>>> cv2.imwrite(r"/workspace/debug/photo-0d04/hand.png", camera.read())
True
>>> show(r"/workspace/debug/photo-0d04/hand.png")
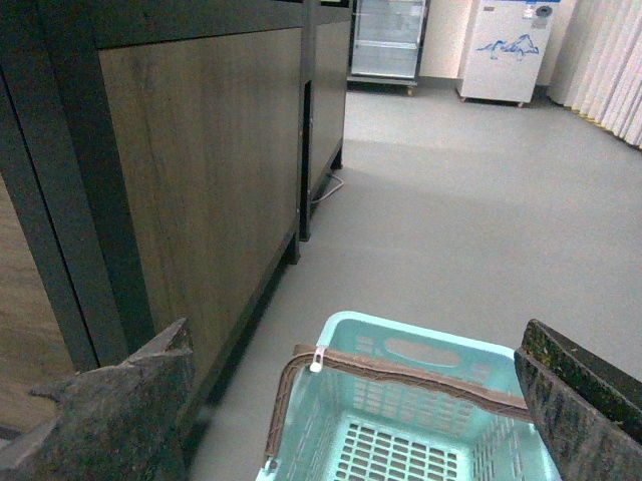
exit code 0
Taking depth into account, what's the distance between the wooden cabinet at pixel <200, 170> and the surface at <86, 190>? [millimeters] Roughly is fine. roughly 198mm
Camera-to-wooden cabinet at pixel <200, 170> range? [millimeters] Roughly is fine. Roughly 466mm from the viewpoint.
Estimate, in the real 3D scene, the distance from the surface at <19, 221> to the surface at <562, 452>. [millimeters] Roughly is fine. roughly 361mm
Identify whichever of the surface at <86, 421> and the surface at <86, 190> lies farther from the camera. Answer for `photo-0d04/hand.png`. The surface at <86, 190>, by depth.
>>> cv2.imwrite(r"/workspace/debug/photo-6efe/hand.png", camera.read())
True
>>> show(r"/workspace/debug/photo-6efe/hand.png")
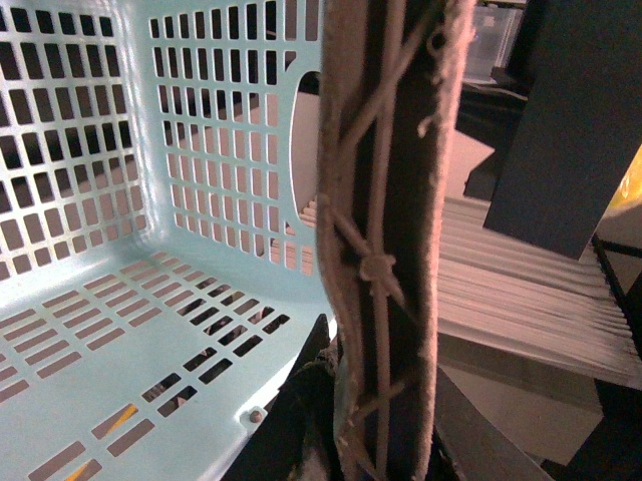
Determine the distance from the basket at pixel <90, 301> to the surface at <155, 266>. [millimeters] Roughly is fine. It's about 59mm.
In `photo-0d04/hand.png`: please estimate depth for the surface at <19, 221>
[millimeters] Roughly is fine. Estimated at 302mm.
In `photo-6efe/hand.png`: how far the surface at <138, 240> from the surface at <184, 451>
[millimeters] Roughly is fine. About 215mm, straight-line.
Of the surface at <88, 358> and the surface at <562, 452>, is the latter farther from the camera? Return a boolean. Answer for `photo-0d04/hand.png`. false
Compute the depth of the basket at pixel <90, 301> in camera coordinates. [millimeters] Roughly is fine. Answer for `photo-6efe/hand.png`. The camera is 305mm from the basket at pixel <90, 301>.
